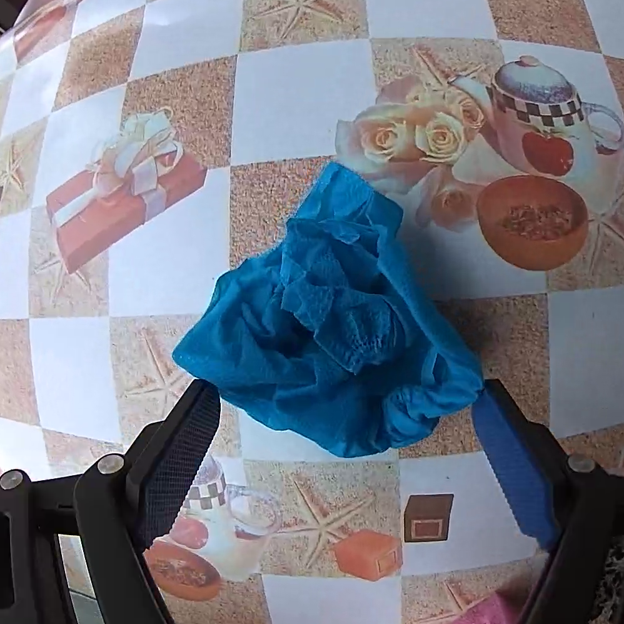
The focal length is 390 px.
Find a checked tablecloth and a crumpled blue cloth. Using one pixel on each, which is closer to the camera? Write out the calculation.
Checked tablecloth: pixel (291, 107), depth ≈ 15.7 cm
Crumpled blue cloth: pixel (336, 332), depth ≈ 10.9 cm
Depths: 10.9 < 15.7
Answer: crumpled blue cloth
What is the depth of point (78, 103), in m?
0.168
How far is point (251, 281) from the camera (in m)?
0.122
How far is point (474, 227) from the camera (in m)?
0.147
